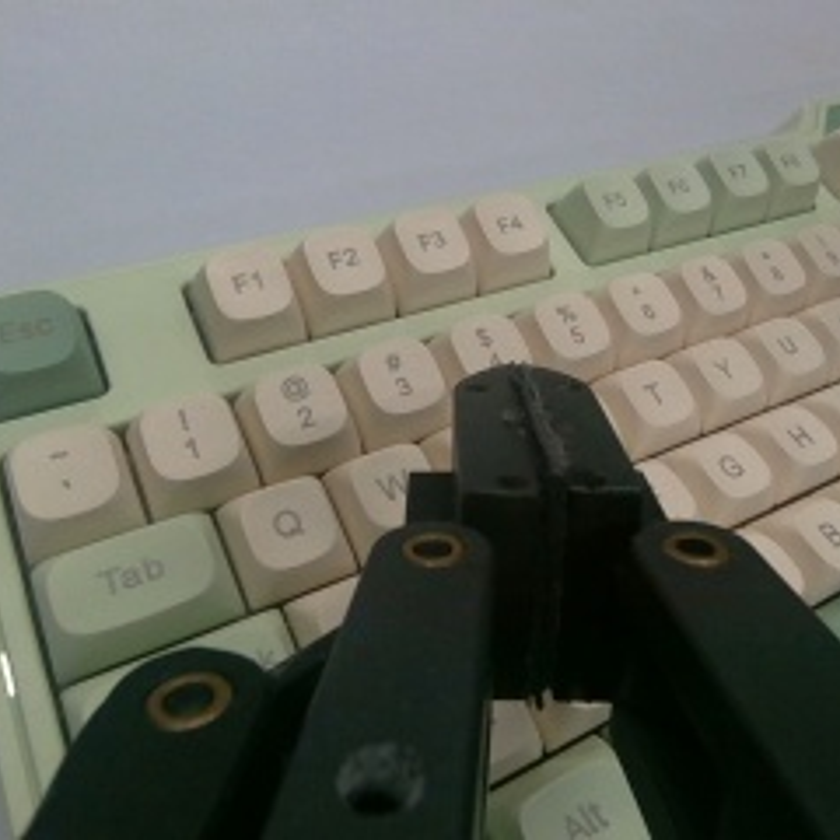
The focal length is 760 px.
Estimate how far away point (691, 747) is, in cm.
6.4
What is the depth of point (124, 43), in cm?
24.0
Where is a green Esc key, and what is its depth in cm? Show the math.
Location: (36, 372)
Edge pixels: (19, 296), (47, 408)
Apparent size = √((47 - 19)² + (408 - 296)²) = 115 px
Actual size ≈ 1.9 cm
Depth = focal length · actual size / apparent size = 760 · 1.9 / 115 = 12.6 cm
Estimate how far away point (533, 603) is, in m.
0.077
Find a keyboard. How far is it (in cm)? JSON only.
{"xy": [810, 288], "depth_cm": 17.7}
